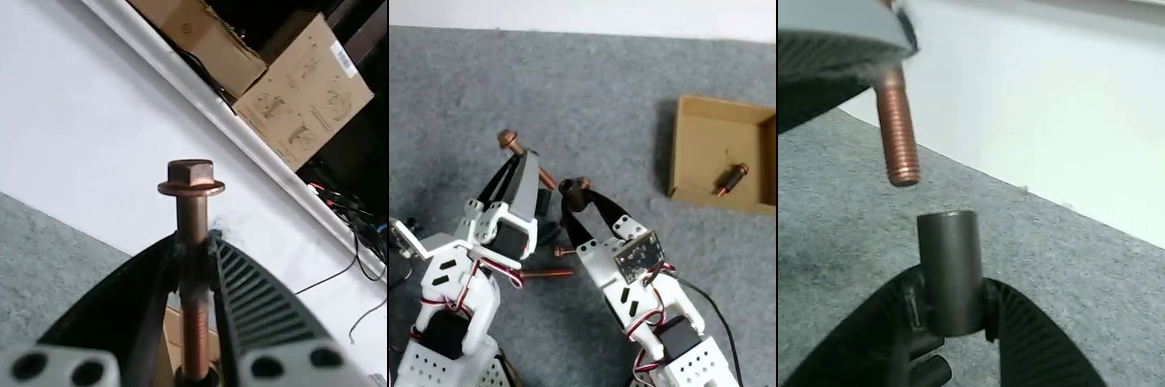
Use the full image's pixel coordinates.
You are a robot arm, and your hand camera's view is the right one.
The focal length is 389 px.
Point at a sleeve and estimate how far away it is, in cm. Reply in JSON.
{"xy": [949, 254], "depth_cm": 12.4}
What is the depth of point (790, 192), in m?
0.423
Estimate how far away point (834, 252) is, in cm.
34.4
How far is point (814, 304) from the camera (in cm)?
28.8
